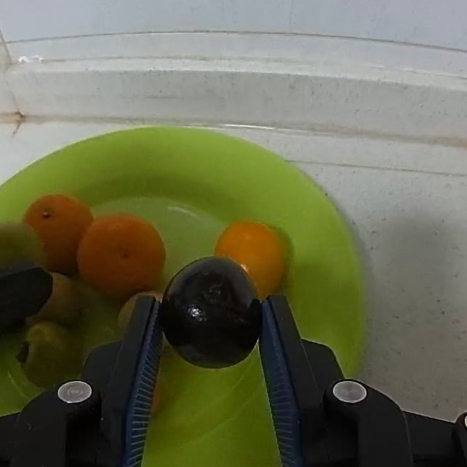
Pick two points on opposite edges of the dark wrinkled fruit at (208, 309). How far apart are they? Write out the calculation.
Real size ≈ 2.9 cm
Edges: (191, 263), (229, 365)
Size in the image = √((229 − 191)² + (365 − 263)²) = 109 px
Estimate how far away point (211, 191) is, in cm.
23.6
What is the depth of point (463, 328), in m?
0.177
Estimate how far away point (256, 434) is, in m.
0.147
